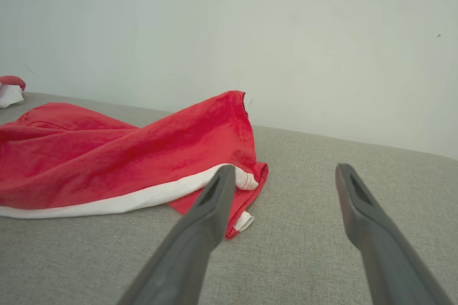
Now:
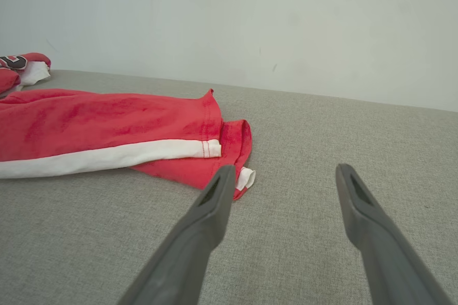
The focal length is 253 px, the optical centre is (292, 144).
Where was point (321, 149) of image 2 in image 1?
[287, 185]
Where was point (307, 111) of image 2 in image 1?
[278, 147]
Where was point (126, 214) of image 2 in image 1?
[90, 247]
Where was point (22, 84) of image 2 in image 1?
out of view
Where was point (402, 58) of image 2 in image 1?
[368, 100]
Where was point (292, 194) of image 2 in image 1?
[256, 229]
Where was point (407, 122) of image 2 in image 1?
[369, 160]
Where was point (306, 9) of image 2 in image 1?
[282, 52]
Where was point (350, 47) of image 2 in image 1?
[322, 87]
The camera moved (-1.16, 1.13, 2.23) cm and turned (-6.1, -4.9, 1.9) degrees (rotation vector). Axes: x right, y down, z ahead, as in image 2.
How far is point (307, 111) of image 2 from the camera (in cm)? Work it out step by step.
In image 1: (278, 147)
Lens distortion: small
Without the rotation = (278, 147) rotated by (6.1, 4.9, -1.9) degrees = (299, 120)
Shift in y = 120 - 111 = 9 px, too small to triangulate
Depth by eye ~ 37.4 cm
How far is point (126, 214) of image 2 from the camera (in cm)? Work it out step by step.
In image 1: (90, 247)
Lens distortion: too large to triangulate
Depth by eye ~ 21.0 cm
